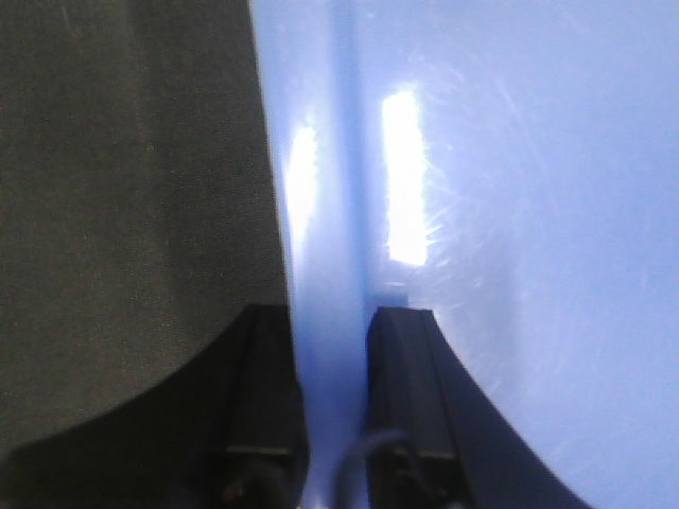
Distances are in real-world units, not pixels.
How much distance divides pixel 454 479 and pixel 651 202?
0.111 metres

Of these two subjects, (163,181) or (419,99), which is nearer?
(419,99)

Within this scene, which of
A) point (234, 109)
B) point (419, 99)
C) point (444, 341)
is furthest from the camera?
point (234, 109)

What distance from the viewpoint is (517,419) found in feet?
0.508

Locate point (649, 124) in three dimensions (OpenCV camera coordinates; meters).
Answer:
(0.085, -0.028, 0.139)

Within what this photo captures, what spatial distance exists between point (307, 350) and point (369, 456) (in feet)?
0.069

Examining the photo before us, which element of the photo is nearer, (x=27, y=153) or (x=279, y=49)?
(x=279, y=49)

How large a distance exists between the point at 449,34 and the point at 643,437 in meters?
0.126

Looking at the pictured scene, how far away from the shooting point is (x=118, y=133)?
0.882 ft

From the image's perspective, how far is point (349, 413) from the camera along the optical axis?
10.0 centimetres

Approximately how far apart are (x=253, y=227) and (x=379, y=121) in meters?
0.136

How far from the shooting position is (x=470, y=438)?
0.071 m

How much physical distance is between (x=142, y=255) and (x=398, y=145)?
17.6 centimetres

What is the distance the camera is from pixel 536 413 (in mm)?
154

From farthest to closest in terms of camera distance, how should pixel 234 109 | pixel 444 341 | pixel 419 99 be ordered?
pixel 234 109 > pixel 419 99 > pixel 444 341

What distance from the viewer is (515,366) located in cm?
15.3

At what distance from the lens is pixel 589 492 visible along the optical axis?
156 mm

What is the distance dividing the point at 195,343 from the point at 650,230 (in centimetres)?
20.9

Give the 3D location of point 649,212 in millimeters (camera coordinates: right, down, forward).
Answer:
(87, -5, 143)

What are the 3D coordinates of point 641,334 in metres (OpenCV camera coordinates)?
(0.088, 0.029, 0.148)

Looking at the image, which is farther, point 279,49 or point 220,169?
point 220,169

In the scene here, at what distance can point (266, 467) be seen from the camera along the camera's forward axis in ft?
0.242

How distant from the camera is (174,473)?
5.9 centimetres
